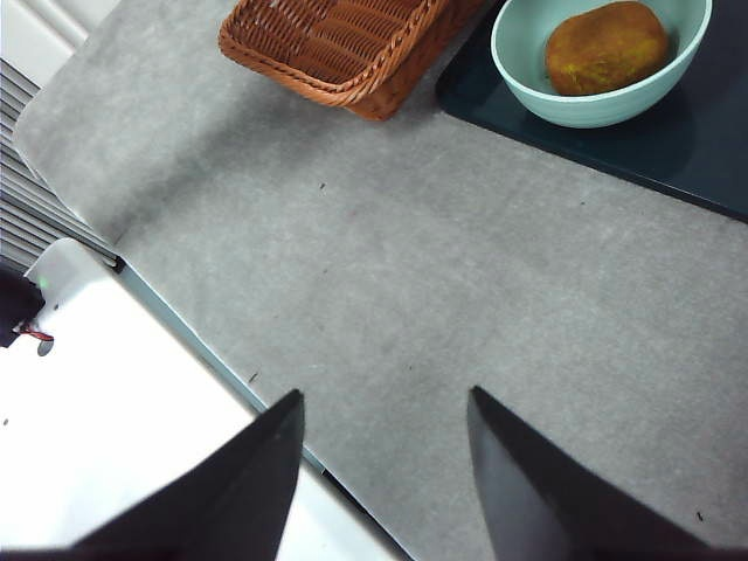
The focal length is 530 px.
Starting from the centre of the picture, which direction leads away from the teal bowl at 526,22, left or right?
Left.
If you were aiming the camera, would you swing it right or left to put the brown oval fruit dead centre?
Right.
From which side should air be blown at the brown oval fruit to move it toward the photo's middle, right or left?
Right.
